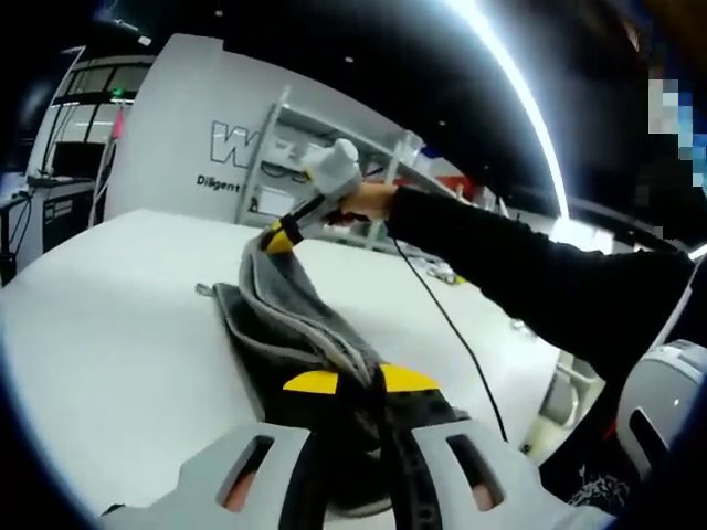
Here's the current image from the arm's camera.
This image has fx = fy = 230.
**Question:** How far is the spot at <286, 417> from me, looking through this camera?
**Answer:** around 0.06 m

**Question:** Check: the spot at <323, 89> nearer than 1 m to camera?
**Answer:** no

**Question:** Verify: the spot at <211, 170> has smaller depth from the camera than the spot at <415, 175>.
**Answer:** yes

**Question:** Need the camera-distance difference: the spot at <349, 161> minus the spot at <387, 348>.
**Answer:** around -0.05 m

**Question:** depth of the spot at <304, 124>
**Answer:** around 2.17 m

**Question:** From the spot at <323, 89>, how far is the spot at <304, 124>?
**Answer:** around 0.83 m

